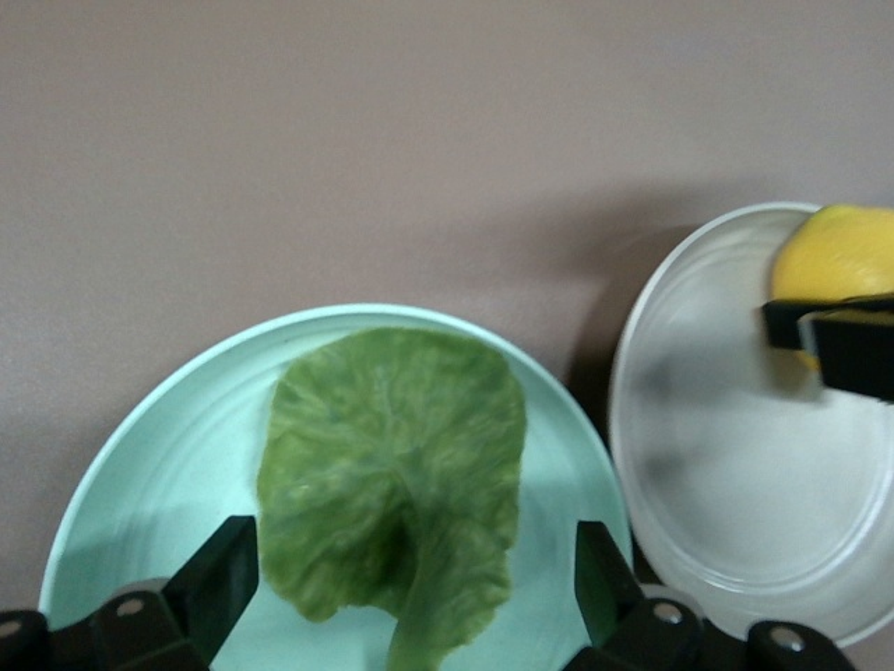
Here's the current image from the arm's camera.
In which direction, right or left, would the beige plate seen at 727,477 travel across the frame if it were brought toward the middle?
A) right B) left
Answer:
B
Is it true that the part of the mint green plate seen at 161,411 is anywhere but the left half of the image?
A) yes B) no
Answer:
B
